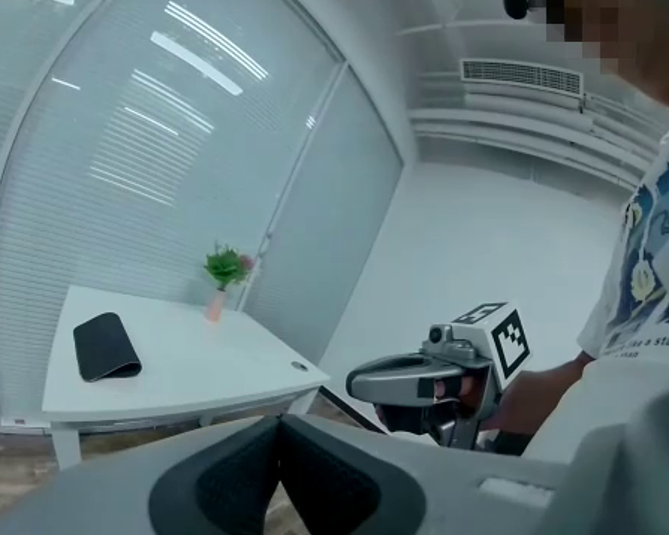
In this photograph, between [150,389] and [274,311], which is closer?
[150,389]

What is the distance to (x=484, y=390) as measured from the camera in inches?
7.30

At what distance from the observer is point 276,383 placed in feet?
1.912

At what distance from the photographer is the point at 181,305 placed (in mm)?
804

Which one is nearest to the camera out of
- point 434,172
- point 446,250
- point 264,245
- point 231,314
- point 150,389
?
point 150,389

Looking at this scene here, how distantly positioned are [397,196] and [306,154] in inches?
49.37

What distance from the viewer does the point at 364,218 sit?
1.883 meters

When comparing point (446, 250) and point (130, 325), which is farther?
point (446, 250)

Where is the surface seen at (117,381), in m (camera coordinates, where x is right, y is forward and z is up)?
(-0.405, 0.268, -0.212)

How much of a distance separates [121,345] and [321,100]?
4.919ft

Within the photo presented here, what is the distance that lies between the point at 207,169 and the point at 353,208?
3.665ft

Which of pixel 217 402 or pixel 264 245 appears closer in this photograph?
pixel 217 402

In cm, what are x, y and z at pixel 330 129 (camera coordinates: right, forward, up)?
(0.1, 132.3, 85.3)

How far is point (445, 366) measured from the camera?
0.671 ft

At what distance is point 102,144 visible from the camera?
475mm

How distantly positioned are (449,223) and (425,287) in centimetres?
62.4

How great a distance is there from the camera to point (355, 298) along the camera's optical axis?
82.22 inches

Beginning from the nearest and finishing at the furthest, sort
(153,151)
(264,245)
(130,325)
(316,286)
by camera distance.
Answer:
(130,325), (153,151), (264,245), (316,286)

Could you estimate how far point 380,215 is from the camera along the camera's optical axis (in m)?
2.091

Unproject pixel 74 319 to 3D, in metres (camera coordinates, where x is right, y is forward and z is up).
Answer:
(-0.657, 0.330, -0.112)

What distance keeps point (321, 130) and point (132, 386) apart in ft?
4.803

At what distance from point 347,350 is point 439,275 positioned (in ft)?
3.376

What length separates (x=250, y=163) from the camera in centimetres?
97.4
